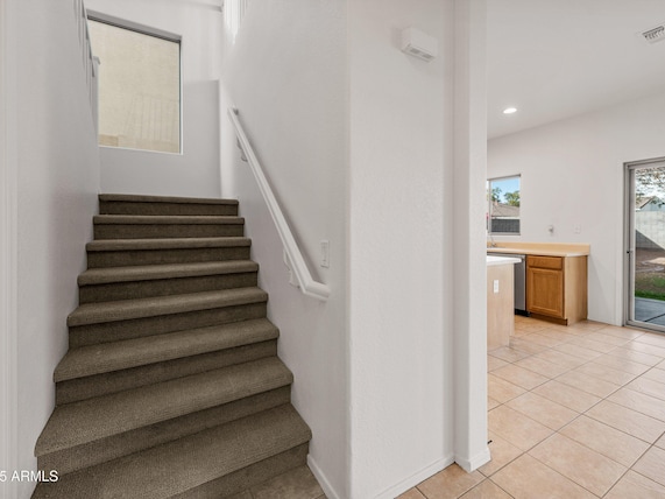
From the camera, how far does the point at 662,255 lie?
368cm

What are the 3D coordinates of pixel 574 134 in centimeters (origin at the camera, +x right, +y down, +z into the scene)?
(323, -153, 417)

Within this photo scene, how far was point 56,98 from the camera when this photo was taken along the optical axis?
66.4 inches

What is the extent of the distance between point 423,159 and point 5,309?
5.40 feet

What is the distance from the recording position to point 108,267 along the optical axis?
2293mm

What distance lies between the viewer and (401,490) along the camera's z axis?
1.46m

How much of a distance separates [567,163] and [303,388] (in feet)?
15.1

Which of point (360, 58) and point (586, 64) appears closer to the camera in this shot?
point (360, 58)

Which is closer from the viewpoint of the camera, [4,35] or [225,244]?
[4,35]

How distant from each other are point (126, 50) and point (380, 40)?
4.06 m

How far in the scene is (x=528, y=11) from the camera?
2.24 m

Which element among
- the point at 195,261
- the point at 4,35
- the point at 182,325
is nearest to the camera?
the point at 4,35

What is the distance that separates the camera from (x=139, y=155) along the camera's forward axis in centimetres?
399

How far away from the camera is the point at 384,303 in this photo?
1.40 m

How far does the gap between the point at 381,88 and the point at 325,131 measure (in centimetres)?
29

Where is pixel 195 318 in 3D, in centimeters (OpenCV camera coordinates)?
(-84, 43, 205)

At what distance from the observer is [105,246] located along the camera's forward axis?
2.25 m

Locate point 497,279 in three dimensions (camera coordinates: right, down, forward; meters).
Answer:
(1.58, 0.28, 3.03)

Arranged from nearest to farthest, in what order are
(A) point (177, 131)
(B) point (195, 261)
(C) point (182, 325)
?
(C) point (182, 325)
(B) point (195, 261)
(A) point (177, 131)

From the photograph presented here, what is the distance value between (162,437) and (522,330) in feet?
12.5

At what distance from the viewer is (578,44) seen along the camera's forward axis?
2606 millimetres

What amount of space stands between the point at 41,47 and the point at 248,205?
1566mm
